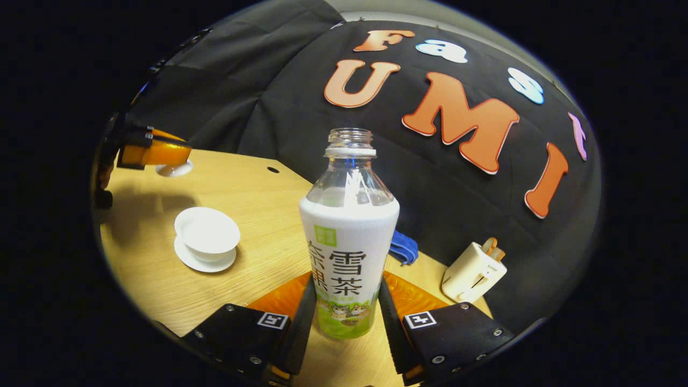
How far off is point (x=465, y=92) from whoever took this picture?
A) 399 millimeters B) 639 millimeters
A)
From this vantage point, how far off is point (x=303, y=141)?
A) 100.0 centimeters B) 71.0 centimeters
B)
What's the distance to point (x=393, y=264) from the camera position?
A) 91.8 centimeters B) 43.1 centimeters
B)
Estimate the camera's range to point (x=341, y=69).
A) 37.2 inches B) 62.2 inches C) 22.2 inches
C)
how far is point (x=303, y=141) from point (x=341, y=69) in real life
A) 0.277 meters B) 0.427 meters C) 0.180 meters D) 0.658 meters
B)
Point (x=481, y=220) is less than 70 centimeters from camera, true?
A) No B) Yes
B)
